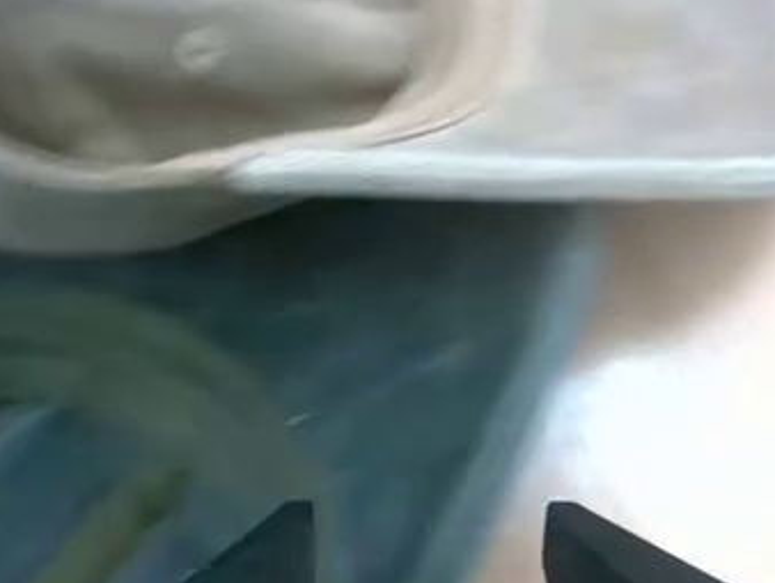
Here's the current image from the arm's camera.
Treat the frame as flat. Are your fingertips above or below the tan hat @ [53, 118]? In the frame, the fingertips are below the tan hat @ [53, 118].
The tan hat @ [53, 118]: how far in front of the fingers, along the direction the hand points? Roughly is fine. Something like 0.07 m.
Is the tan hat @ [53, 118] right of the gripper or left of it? The answer is left.
